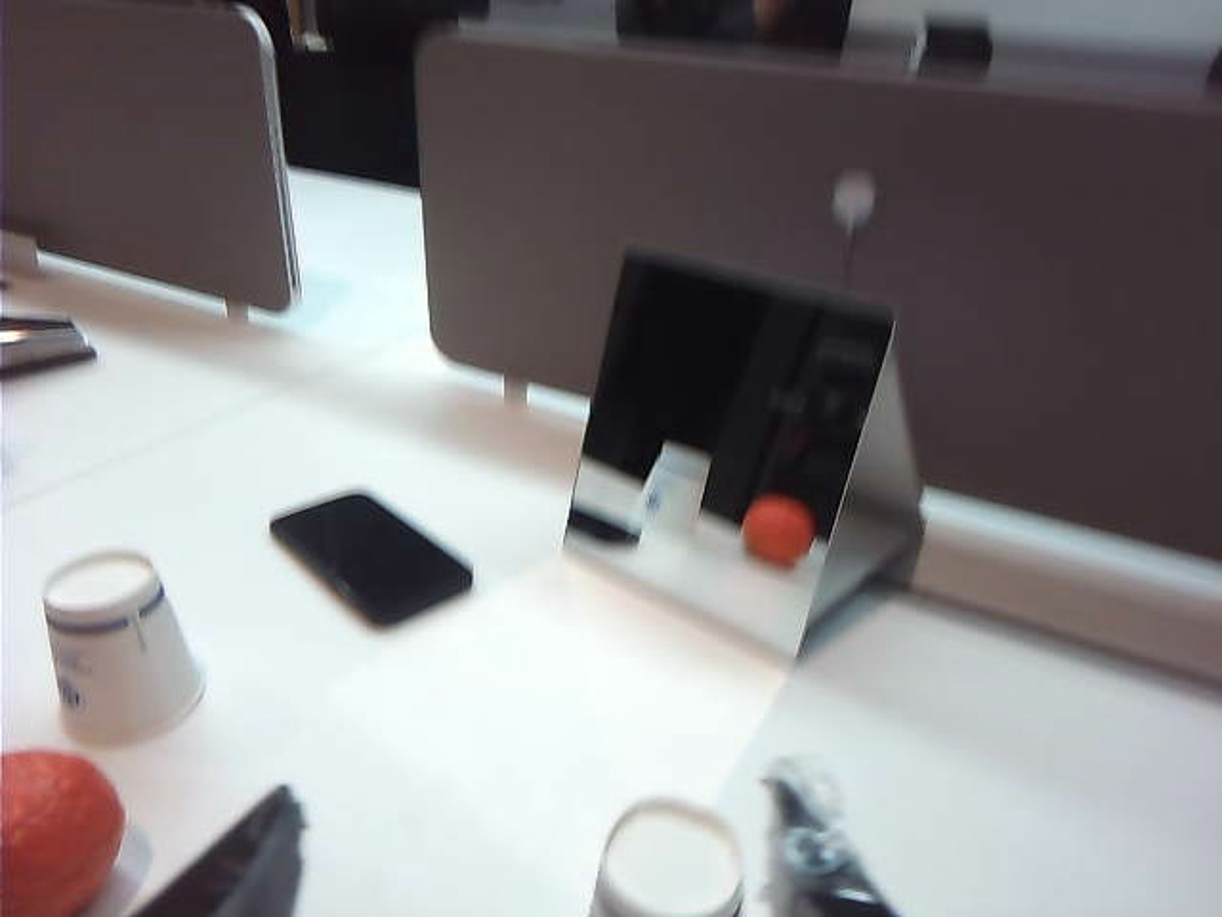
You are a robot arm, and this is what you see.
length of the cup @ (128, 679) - 101 mm
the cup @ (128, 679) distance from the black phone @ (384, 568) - 179 mm
